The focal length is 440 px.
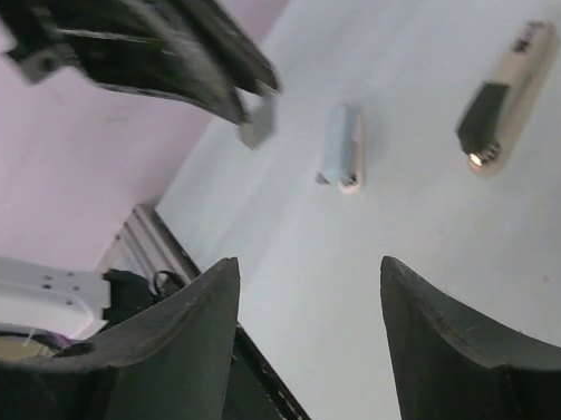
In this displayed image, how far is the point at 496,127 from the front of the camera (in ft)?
1.239

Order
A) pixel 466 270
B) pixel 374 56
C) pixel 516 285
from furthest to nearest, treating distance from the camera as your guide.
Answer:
pixel 374 56 → pixel 466 270 → pixel 516 285

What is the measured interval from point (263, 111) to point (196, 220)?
1.828 ft

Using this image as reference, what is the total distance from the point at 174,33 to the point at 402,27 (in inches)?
18.80

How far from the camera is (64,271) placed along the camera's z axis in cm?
48.3

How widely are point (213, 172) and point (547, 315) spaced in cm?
53.2

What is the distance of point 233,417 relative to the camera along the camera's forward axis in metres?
0.510

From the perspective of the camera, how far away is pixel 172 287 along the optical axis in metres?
0.655

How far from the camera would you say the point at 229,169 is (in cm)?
70.2

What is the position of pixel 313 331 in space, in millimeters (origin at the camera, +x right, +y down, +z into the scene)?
(37, 135, 481)

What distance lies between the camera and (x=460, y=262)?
0.397 metres

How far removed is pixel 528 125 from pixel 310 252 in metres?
0.270

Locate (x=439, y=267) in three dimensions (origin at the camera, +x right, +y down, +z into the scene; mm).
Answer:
(153, 56, 408)

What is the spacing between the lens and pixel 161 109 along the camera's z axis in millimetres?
742

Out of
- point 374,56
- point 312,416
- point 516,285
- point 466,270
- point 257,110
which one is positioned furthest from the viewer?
point 374,56

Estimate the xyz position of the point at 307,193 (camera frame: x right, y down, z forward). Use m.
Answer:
(0.035, -0.022, 0.565)

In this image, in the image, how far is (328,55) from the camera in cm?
64.0

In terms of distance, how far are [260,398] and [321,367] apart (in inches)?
3.52

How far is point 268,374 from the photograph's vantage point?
505mm

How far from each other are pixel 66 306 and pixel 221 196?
28.5 centimetres

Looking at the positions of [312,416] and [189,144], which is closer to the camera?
[312,416]

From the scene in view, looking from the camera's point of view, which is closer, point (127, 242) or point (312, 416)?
point (312, 416)

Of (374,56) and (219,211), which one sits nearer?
(374,56)
